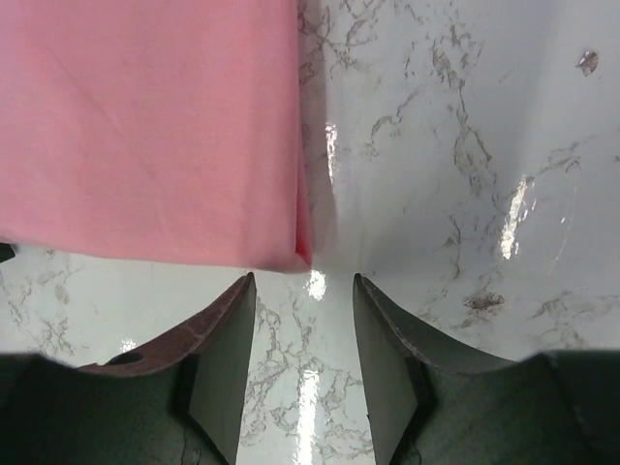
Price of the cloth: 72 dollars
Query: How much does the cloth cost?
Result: 72 dollars
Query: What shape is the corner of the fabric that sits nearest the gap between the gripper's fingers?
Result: It comes to a roughly right-angled corner with a slightly folded edge.
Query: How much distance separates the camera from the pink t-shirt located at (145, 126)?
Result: about 0.162 m
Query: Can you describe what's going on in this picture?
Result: A piece of pink cloth lies on a pale, marble-patterned surface, filling the upper left of the view. Two dark gripper fingers reach in from the bottom, close to the cloth's corner. Bright streaks of reflected light show on the surface.
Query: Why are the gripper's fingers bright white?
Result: They aren't white; they're black.
